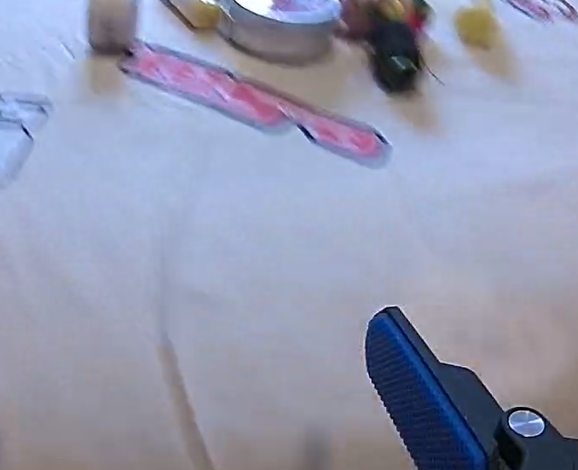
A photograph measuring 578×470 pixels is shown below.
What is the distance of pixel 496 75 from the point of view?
32.0cm

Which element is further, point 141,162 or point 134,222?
point 141,162

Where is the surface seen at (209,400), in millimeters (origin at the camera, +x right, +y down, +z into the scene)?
(-22, 51, 154)

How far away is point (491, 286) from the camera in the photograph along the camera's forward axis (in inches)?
7.87

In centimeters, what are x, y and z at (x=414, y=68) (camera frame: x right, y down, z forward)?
(7.2, -8.8, 27.3)

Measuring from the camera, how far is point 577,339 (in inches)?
7.66

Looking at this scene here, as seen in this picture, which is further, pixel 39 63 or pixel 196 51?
pixel 196 51

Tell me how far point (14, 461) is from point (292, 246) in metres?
0.121

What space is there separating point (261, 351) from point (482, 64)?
10.21 inches

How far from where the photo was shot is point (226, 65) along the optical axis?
270 millimetres

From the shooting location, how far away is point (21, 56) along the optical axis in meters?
0.248

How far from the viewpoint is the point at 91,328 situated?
158 mm

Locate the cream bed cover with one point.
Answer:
(83,271)

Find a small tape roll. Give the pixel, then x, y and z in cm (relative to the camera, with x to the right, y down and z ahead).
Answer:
[113, 21], at (-8.9, -11.1, 24.6)

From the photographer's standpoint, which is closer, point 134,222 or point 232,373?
point 232,373

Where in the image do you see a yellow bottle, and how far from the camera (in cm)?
(477,24), 33.7 cm

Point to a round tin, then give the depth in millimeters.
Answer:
(281, 15), 266 millimeters

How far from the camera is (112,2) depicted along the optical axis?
0.796 ft

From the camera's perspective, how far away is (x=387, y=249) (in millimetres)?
202

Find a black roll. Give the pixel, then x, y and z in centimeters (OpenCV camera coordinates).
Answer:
(395,49), at (6.3, -10.0, 27.8)

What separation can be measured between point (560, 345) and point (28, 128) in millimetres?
246

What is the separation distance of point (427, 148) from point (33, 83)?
199 mm
